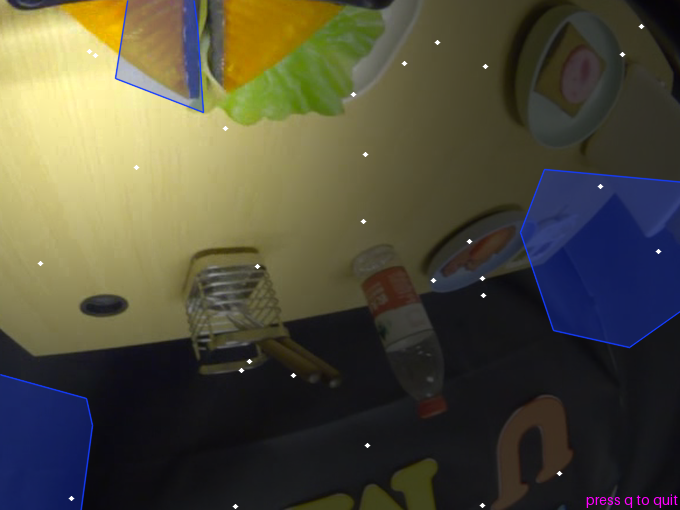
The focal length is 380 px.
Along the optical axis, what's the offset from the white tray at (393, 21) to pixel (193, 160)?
Approximately 5.0 cm.
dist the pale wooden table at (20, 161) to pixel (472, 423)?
My estimate is 95.8 cm.
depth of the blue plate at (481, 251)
About 56.5 cm.
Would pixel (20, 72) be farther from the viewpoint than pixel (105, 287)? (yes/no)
no
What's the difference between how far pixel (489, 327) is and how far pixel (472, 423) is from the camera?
Roughly 13.1 cm.
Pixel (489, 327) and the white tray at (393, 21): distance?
Around 87.2 cm.
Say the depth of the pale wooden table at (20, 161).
That's 16.1 cm.
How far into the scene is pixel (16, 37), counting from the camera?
I'd say 9.8 cm.
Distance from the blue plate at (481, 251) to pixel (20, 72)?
roughly 59.5 cm
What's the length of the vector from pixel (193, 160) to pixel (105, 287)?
I'd say 20.2 cm.
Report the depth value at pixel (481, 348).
Around 86.5 cm.
